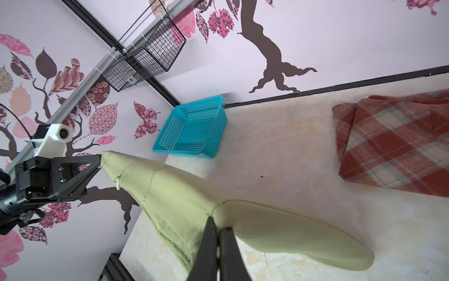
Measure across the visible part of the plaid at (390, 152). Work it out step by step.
Real size ≈ 19.3 cm
Endpoints: (390, 97), (390, 188)
Apparent size = 188 - 97 = 91 px
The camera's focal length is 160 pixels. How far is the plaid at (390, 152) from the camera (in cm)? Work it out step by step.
Depth = focal length · real size / apparent size = 160 · 19.3 / 91 = 33.9 cm
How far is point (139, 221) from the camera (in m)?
0.696
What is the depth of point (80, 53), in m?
0.618
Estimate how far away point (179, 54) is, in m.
0.664
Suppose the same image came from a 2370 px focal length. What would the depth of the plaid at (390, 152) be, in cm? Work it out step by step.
Depth = focal length · real size / apparent size = 2370 · 19.3 / 91 = 502.6 cm
